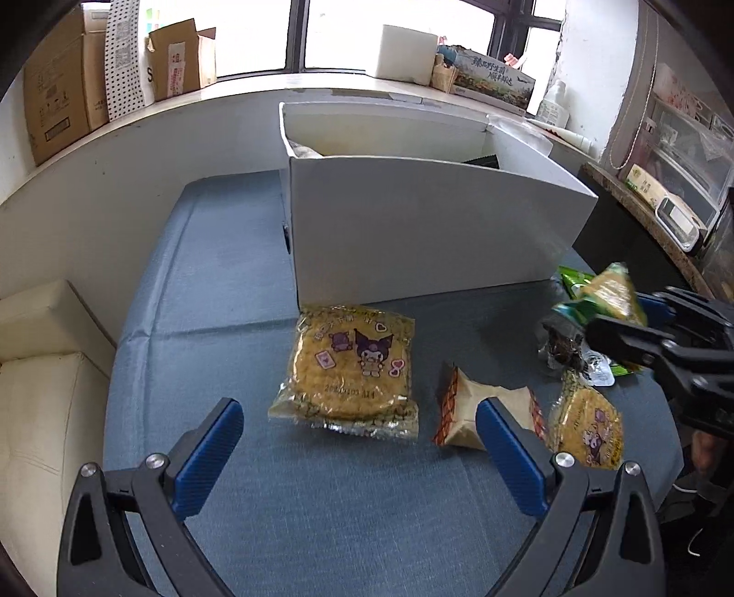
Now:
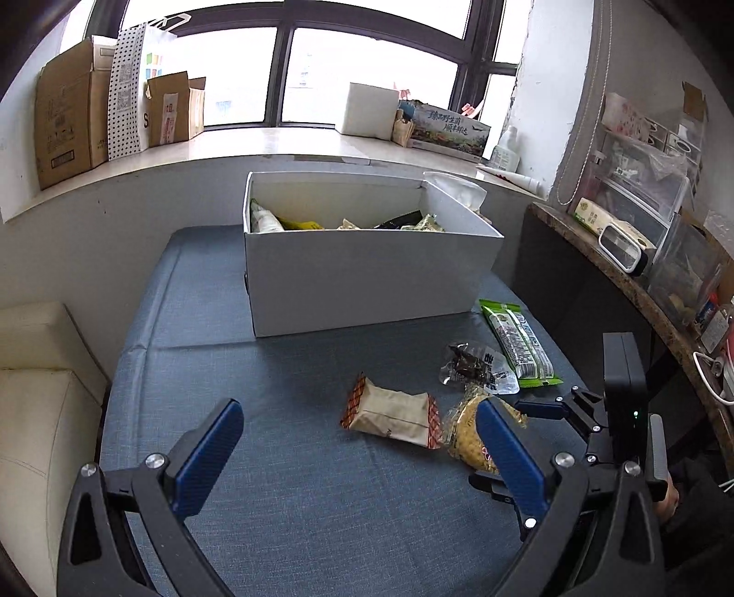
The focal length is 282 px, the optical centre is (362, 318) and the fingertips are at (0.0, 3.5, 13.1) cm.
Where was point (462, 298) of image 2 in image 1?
[544, 263]
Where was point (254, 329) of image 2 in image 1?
[297, 296]
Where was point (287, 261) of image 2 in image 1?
[342, 199]
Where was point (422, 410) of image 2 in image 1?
[528, 412]
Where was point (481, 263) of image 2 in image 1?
[567, 223]
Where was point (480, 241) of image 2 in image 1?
[568, 195]
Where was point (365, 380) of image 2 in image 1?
[458, 374]
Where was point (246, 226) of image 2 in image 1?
[290, 152]
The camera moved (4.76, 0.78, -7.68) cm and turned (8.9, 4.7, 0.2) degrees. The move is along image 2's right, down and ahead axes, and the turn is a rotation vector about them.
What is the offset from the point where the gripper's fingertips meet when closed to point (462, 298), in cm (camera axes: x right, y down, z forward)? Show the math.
Same point in image 1: (544, 263)
Lens distortion: too large to triangulate
Depth ~ 35.3 cm
Right of the camera ~ 13.1 cm
Down from the camera ~ -2.6 cm
Offset = (right, down, depth) - fingertips = (13.1, -2.6, 35.3) - (0.0, 3.5, 13.1) = (13.1, -6.1, 22.2) cm
Between the fingers? no
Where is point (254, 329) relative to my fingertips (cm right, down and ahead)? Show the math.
Same point in image 1: (297, 296)
Lens distortion: too large to triangulate
Depth ~ 27.5 cm
Right of the camera ~ -11.1 cm
Down from the camera ~ 1.1 cm
Offset = (right, down, depth) - fingertips = (-11.1, 1.1, 27.5) - (0.0, 3.5, 13.1) = (-11.1, -2.4, 14.4) cm
Between the fingers? no
